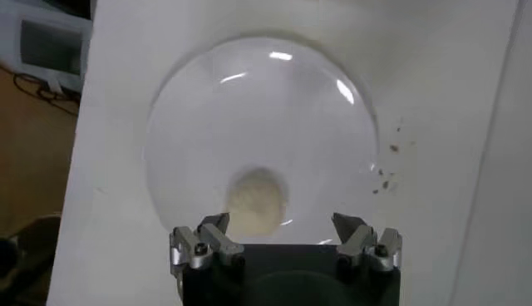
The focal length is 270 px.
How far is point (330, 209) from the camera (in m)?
0.400
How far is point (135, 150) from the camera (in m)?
0.367
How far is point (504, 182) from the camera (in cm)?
39.6
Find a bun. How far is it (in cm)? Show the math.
Pixel: (257, 202)
Edges: (253, 171), (257, 235)
Span in the image = √((257 - 253)² + (235 - 171)²) = 64 px
Actual span ≈ 9.3 cm
Distance from the camera = focal length · actual span / span in the image = 270 · 9.3 / 64 = 39.2 cm
